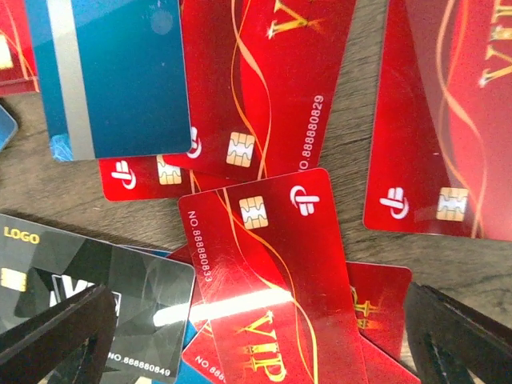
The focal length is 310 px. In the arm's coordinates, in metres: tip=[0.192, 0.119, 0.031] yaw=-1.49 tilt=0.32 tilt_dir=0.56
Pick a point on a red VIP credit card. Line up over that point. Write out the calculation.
Red VIP credit card: at (278, 299)
Going straight down, the gripper lands at: (267, 279)
Gap right in the picture ≈ 0.003 m
Gap up in the picture ≈ -0.008 m
Picture right, in the arm's axes = (cos(yaw), sin(yaw)) = (cos(-1.49), sin(-1.49)) = (0.081, -0.997)
Picture up, in the arm's axes = (-sin(yaw), cos(yaw)) = (0.997, 0.081)
Move = gap right · picture right + gap up · picture up = 0.003 · (0.081, -0.997) + (-0.008) · (0.997, 0.081) = (-0.008, -0.004) m
Goal = tip + move = (0.192, 0.119) + (-0.008, -0.004) = (0.184, 0.115) m
Distance to move = √((-0.008)² + (-0.004)²) = 0.009 m
Lined up already (within 0.02 m)? 0.009 < 0.02, so yes
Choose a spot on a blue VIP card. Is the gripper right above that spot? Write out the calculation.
Blue VIP card: at (109, 56)
Going straight down, the gripper lands at: (267, 279)
Gap right in the picture ≈ -0.055 m
Gap up in the picture ≈ 0.078 m
Picture right, in the arm's axes = (cos(yaw), sin(yaw)) = (cos(-1.49), sin(-1.49)) = (0.081, -0.997)
Picture up, in the arm's axes = (-sin(yaw), cos(yaw)) = (0.997, 0.081)
Move = gap right · picture right + gap up · picture up = -0.055 · (0.081, -0.997) + 0.078 · (0.997, 0.081) = (0.073, 0.061) m
Goal = tip + move = (0.192, 0.119) + (0.073, 0.061) = (0.265, 0.180) m
Distance to move = √(0.073² + 0.061²) = 0.095 m
Lined up (within 0.02 m)? 0.095 ≥ 0.02, so no
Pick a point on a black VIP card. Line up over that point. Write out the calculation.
Black VIP card: at (49, 264)
Going straight down, the gripper lands at: (267, 279)
Gap right in the picture ≈ -0.089 m
Gap up in the picture ≈ 0.000 m
Picture right, in the arm's axes = (cos(yaw), sin(yaw)) = (cos(-1.49), sin(-1.49)) = (0.081, -0.997)
Picture up, in the arm's axes = (-sin(yaw), cos(yaw)) = (0.997, 0.081)
Move = gap right · picture right + gap up · picture up = -0.089 · (0.081, -0.997) + 0.000 · (0.997, 0.081) = (-0.007, 0.089) m
Goal = tip + move = (0.192, 0.119) + (-0.007, 0.089) = (0.185, 0.208) m
Distance to move = √((-0.007)² + 0.089²) = 0.089 m
Lined up already (within 0.02 m)? 0.089 ≥ 0.02, so no
